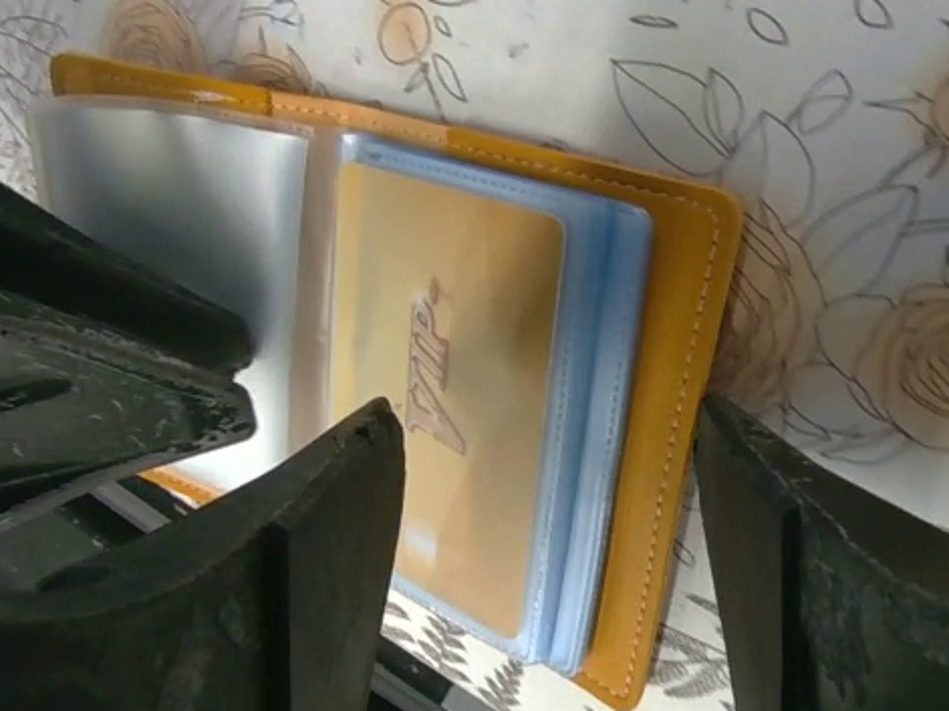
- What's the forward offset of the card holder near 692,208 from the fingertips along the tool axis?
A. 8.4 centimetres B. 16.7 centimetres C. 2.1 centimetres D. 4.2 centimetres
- C
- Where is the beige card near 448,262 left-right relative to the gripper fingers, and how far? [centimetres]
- left by 1.9 centimetres
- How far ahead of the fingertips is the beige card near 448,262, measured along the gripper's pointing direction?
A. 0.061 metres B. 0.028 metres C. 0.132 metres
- B
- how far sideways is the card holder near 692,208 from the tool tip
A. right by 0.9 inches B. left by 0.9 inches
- A
